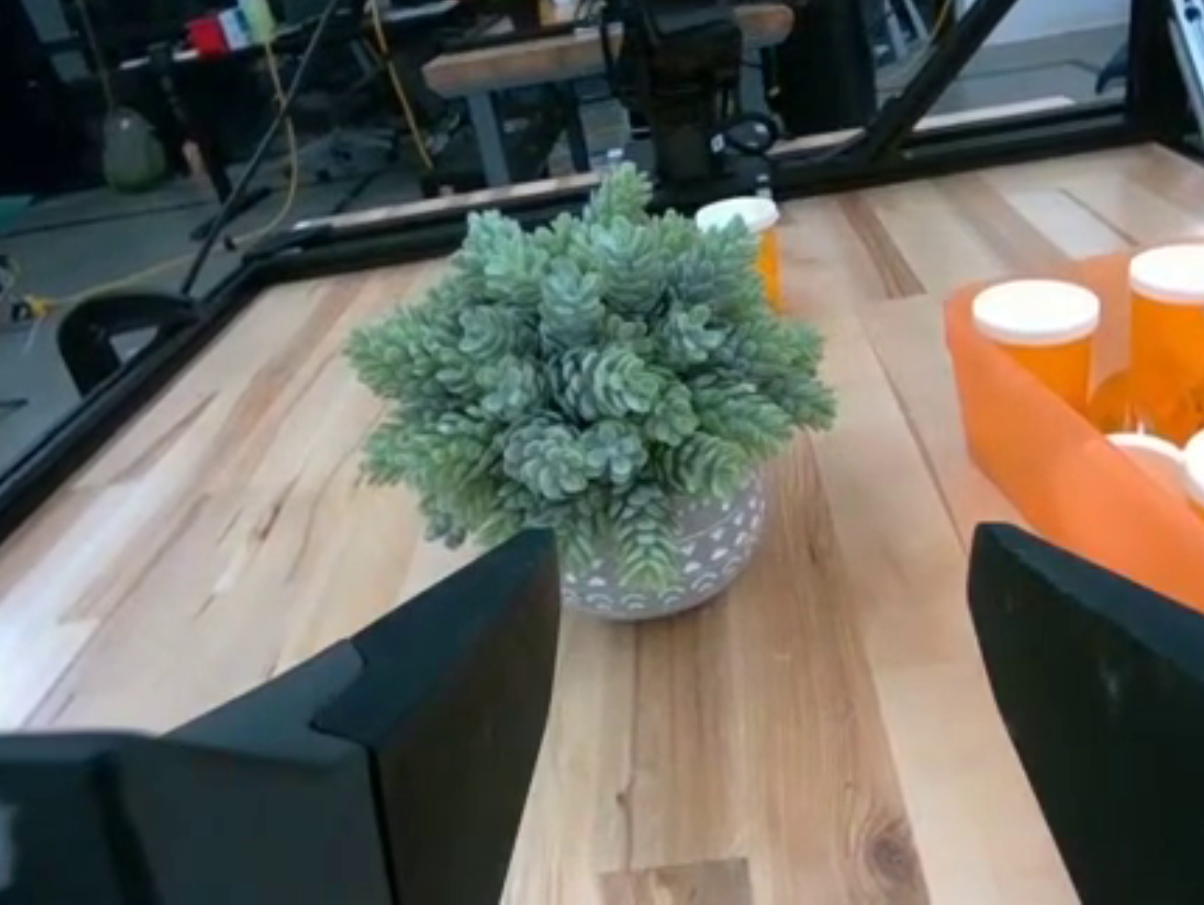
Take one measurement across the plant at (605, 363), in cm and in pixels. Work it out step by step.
True span ≈ 13.8 cm
Endpoints: (433, 536), (742, 227)
Apparent span = √((742 - 433)² + (536 - 227)²) = 437 px
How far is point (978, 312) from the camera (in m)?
0.354
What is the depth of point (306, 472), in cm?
46.2
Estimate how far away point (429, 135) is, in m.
3.465
